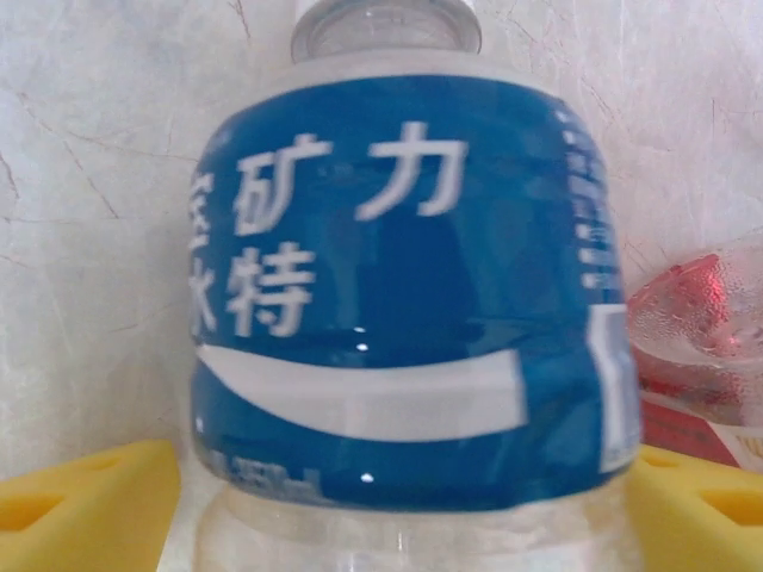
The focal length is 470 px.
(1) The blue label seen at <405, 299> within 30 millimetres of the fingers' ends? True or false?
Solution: False.
